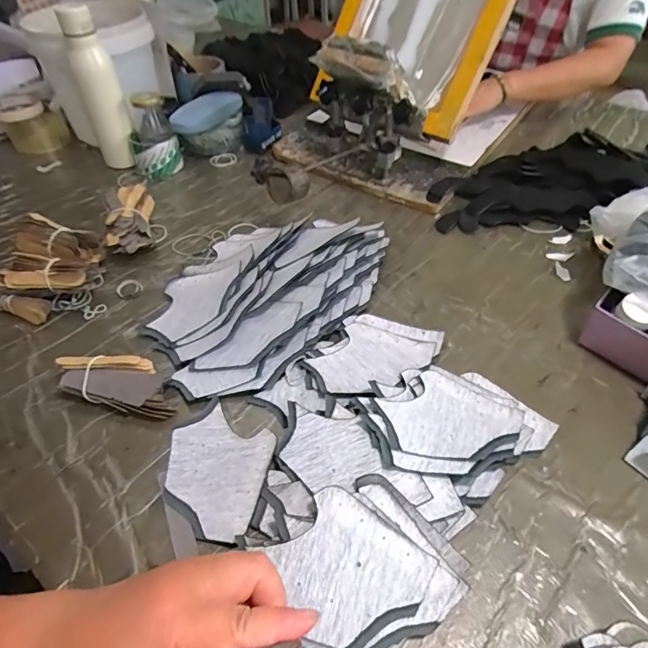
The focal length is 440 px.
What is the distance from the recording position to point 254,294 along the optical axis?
525 mm

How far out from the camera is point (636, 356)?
46.0 centimetres

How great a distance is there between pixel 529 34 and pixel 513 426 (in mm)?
865

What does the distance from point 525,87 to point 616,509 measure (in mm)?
726

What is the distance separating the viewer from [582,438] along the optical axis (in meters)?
0.429

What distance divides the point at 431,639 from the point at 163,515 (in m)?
0.237

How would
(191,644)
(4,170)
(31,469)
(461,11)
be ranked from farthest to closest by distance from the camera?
(4,170) → (461,11) → (31,469) → (191,644)

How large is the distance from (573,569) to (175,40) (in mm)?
1014

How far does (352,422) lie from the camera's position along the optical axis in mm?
416

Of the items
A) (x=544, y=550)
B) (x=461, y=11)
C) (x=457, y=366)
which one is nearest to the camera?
(x=544, y=550)

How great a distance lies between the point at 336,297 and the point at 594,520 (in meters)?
0.335

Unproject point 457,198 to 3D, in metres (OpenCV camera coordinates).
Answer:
(0.213, -0.199, 0.698)

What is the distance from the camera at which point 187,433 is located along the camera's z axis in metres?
0.439

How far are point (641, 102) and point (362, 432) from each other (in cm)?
134.2

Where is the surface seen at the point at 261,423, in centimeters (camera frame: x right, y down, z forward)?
(-6.5, 10.2, 45.1)

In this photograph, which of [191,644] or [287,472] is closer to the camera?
[191,644]

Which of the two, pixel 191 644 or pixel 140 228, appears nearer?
pixel 191 644

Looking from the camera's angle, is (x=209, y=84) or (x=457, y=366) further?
(x=209, y=84)

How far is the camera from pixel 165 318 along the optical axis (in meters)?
0.537

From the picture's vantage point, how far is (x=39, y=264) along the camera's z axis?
1.761 ft

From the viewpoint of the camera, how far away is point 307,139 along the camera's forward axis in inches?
32.15

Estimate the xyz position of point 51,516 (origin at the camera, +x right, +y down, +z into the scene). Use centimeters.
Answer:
(-23.7, 16.7, 38.2)

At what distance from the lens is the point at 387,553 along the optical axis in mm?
342
